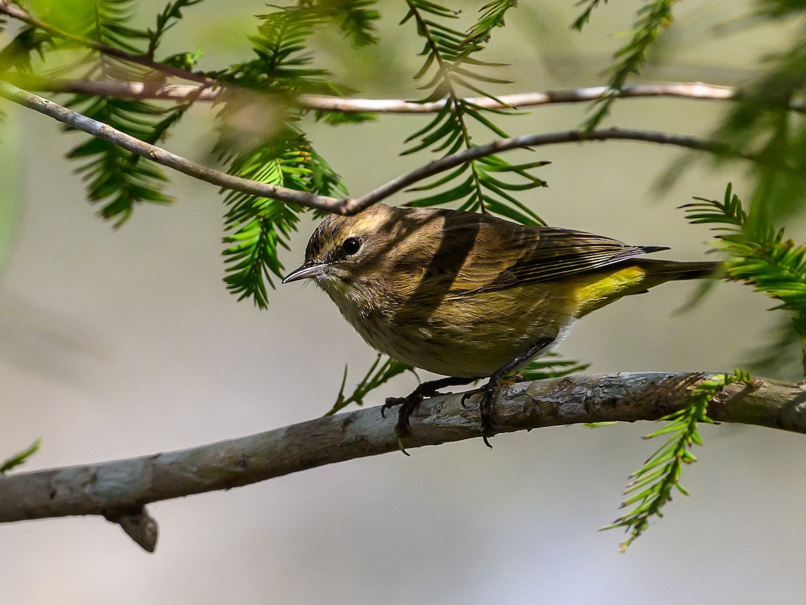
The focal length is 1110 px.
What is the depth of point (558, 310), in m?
0.318
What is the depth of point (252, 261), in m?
0.245
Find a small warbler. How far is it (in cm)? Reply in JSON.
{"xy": [470, 288], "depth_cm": 31.6}
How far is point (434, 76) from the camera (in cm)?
23.5
